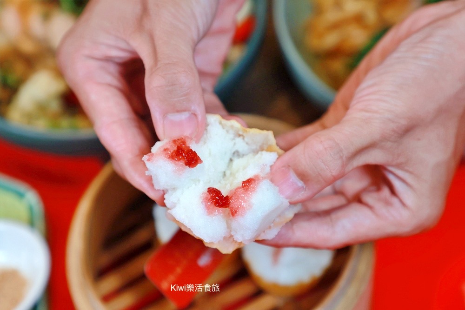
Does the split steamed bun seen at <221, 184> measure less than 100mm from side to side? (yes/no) yes
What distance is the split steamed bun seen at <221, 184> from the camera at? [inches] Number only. 12.5
